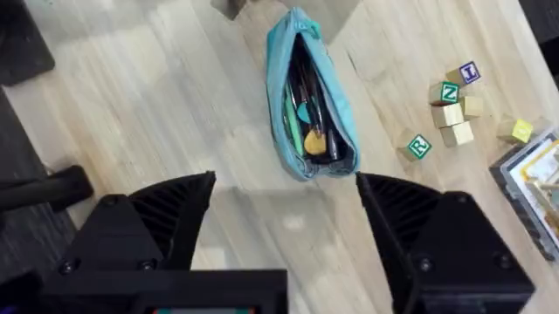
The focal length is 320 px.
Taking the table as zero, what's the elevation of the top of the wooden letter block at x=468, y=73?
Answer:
1.2 inches.
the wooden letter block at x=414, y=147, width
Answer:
1.9 inches.
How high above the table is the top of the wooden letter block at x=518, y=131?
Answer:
1.3 inches.
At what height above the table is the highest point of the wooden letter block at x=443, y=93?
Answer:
1.2 inches.
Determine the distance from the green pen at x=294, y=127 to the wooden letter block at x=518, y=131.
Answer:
13.8 inches.
